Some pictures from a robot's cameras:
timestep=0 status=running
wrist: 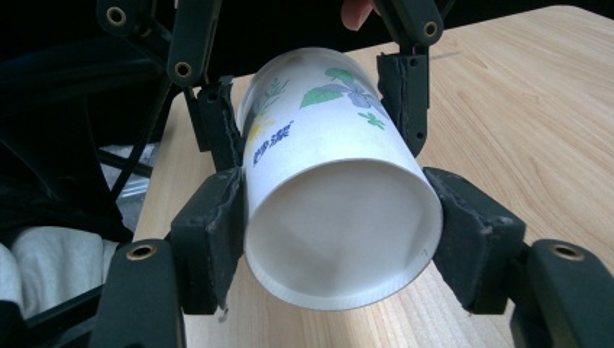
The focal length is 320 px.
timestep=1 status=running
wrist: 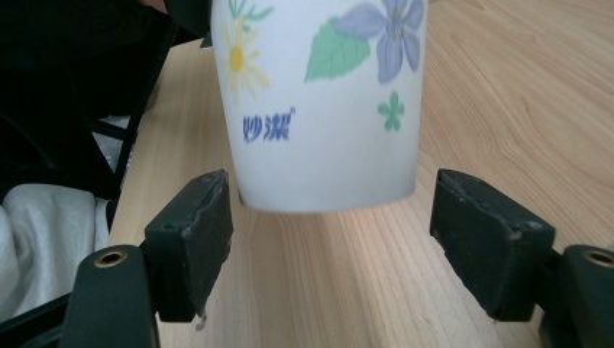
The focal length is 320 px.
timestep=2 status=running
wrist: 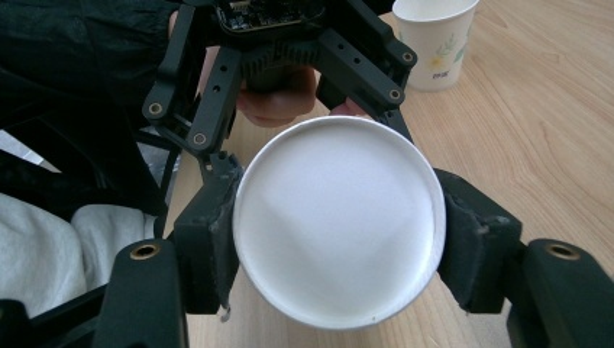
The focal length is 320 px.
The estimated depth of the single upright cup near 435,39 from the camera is 27.8 cm.
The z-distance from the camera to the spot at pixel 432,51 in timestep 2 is 28.8 cm.
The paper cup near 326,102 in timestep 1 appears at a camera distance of 7.3 cm.
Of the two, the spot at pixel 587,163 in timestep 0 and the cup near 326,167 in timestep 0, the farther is the spot at pixel 587,163 in timestep 0.
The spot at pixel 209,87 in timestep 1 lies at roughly 36.1 cm from the camera.
